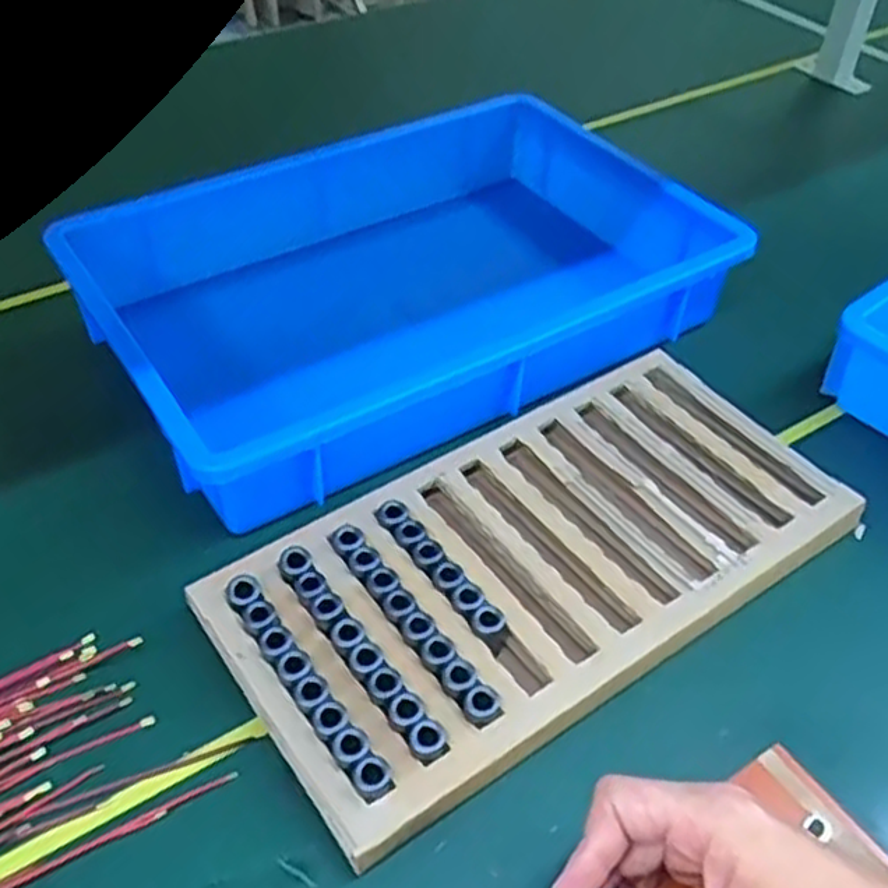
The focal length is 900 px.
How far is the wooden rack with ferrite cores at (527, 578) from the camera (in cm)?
51.2
